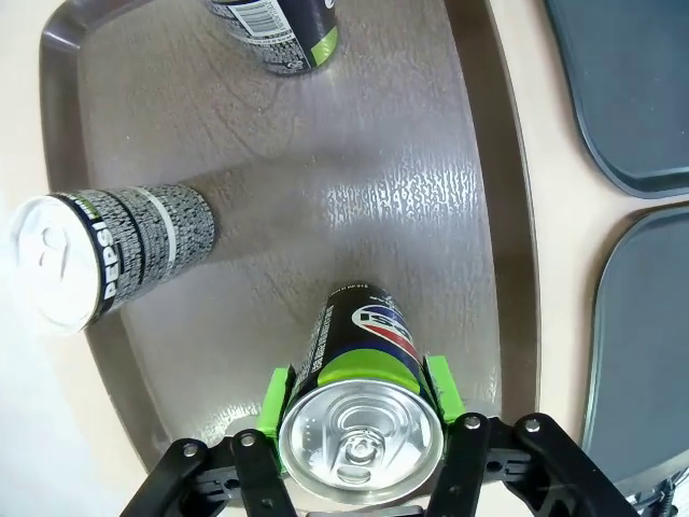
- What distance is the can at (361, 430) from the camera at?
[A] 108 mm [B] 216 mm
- [A]
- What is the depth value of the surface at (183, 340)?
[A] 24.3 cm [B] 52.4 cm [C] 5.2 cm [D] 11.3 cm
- [A]
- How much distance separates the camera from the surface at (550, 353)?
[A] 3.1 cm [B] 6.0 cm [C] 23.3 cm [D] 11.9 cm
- [C]
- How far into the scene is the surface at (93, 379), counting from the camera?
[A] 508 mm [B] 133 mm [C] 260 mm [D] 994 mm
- [C]
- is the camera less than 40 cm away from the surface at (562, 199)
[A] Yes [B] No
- [A]
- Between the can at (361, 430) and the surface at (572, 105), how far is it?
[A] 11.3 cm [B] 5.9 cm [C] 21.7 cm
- [C]
